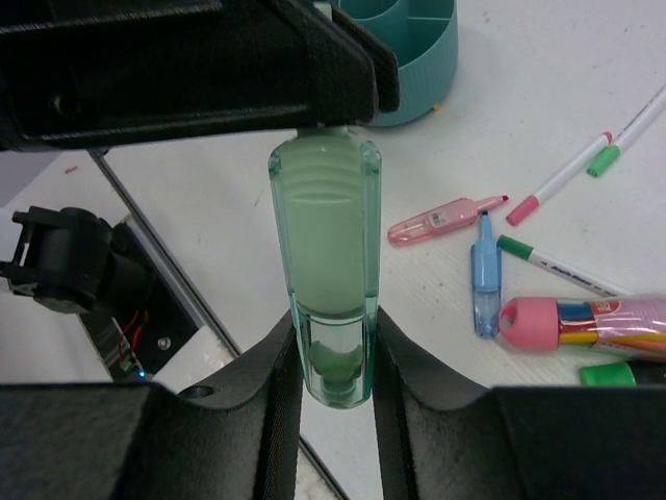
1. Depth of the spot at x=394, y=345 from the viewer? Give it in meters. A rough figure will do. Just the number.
0.10
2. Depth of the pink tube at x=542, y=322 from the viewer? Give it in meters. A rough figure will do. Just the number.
0.31
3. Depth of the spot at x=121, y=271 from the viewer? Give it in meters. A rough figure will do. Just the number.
0.42
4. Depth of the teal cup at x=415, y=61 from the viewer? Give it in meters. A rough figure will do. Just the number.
0.36
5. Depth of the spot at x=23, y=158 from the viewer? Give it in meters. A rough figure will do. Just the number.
0.58
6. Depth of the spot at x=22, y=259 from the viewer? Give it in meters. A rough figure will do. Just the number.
0.34
